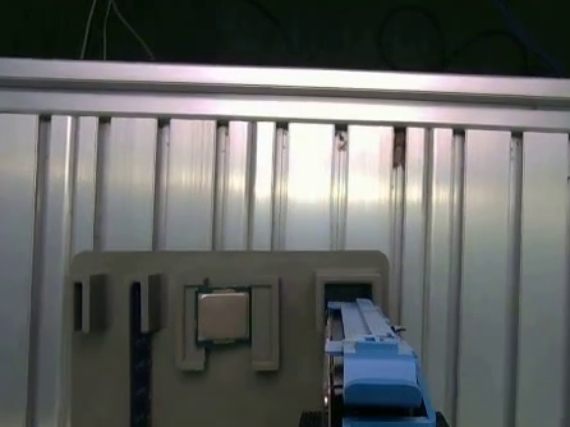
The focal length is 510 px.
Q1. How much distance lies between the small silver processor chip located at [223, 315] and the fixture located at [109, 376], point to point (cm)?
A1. Around 8.7 centimeters.

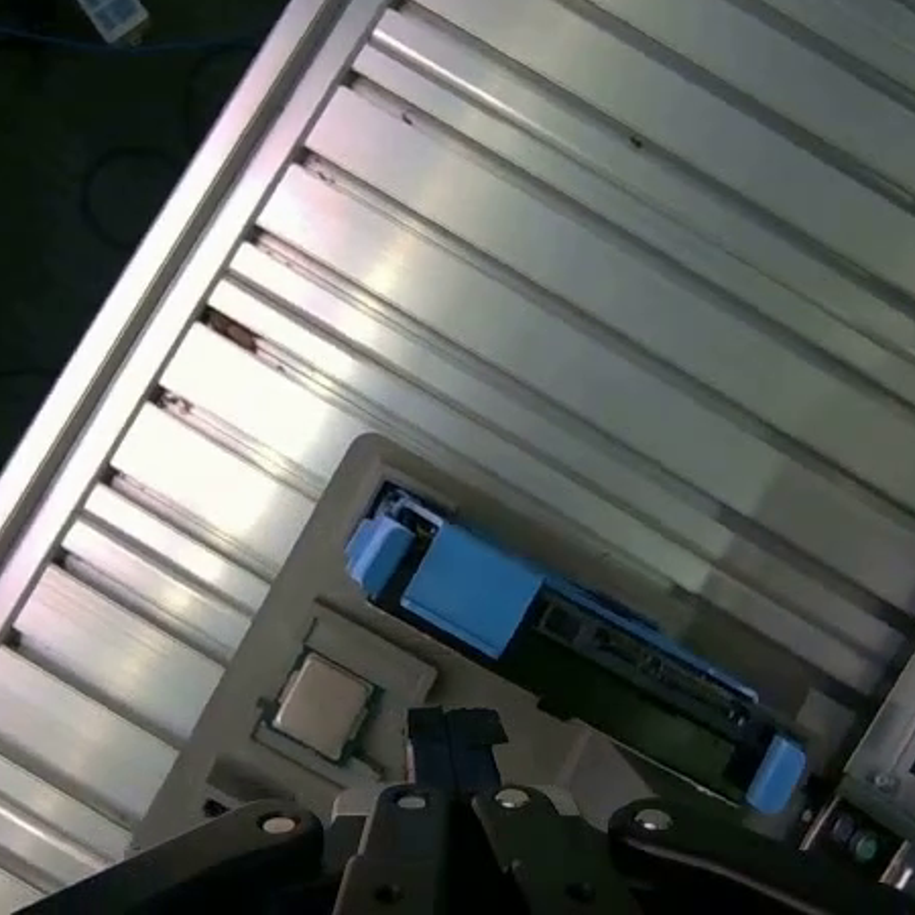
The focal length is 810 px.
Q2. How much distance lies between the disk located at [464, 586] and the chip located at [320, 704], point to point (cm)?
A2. Around 16.4 centimeters.

